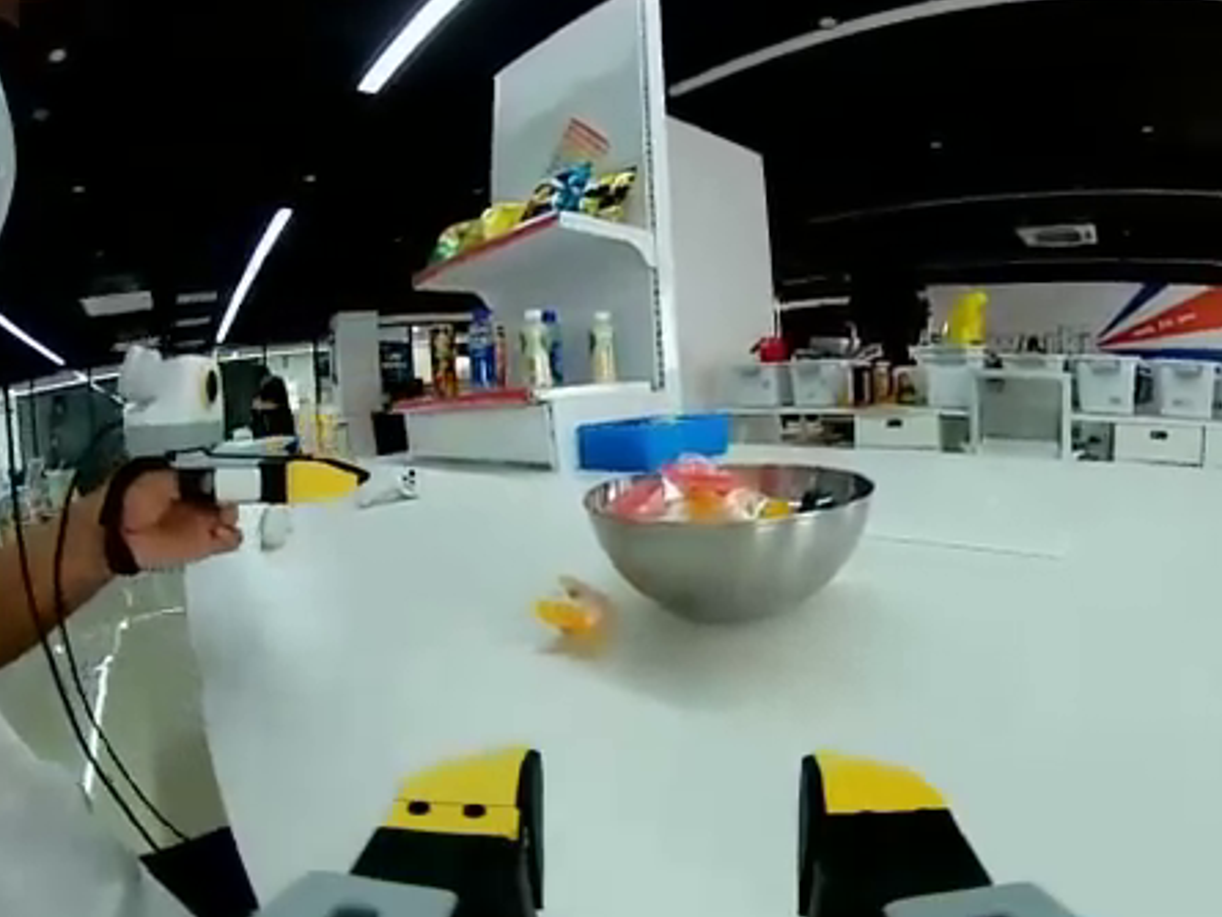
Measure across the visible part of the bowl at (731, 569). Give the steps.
Actual size ≈ 15.4 cm
Edges: (611, 558), (862, 527)
Apparent size = √((862 - 611)² + (558 - 527)²) = 253 px
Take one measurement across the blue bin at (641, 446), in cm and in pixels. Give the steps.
Actual size ≈ 31.4 cm
Edges: (581, 452), (729, 434)
Apparent size = √((729 - 581)² + (452 - 434)²) = 149 px
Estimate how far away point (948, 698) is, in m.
0.263
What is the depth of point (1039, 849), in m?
0.147
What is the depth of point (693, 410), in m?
3.227
